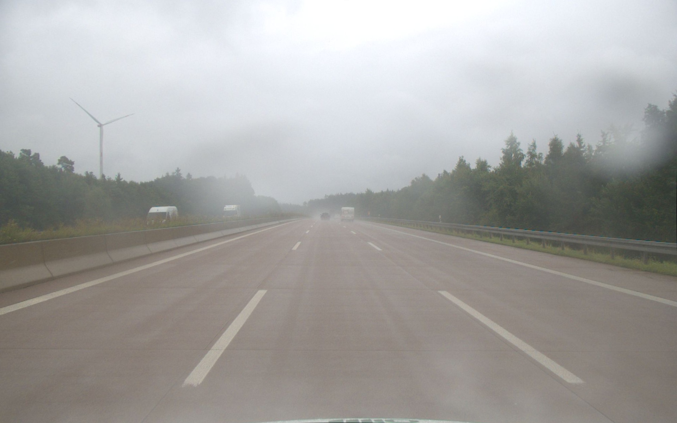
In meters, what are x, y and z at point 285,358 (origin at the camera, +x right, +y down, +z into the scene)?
(-0.62, 1.51, 6.01)

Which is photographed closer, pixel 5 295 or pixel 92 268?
pixel 5 295

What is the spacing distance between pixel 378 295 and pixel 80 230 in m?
9.80

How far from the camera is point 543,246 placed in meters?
24.3

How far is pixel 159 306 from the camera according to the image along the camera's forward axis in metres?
9.21

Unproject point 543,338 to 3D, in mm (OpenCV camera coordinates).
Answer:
(2461, 1540, 7041)

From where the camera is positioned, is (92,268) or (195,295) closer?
(195,295)

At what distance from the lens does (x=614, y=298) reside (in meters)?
10.4

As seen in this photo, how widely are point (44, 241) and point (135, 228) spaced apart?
6363 mm

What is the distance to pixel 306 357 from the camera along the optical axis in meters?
6.06

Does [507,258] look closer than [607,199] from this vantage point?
Yes

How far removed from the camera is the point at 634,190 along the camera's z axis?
47.1 metres

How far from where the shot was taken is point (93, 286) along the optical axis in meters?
11.4

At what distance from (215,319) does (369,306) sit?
8.30ft

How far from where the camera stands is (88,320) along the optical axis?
26.1 feet

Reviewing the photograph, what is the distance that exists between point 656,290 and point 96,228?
46.4ft

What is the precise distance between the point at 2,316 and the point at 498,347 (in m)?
6.91

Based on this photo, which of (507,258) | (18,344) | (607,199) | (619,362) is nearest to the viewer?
(619,362)

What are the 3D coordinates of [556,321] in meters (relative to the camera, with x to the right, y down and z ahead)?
(3.01, 1.54, 8.08)

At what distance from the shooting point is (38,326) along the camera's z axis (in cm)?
742

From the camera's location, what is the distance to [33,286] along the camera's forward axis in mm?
11168

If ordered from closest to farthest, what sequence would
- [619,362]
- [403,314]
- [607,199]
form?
[619,362]
[403,314]
[607,199]

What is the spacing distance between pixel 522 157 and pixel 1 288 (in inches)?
2874
